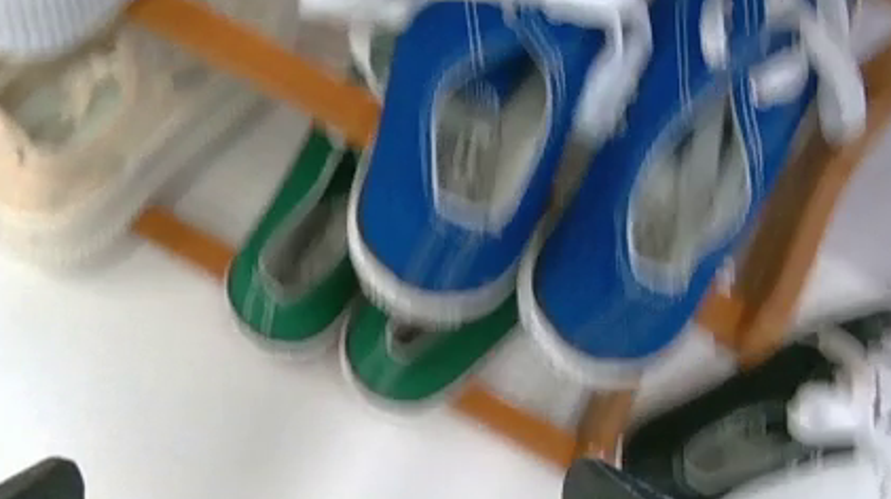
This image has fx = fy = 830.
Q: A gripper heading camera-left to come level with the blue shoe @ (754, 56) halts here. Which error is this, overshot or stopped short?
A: overshot
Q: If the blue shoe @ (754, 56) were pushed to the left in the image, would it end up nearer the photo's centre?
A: yes
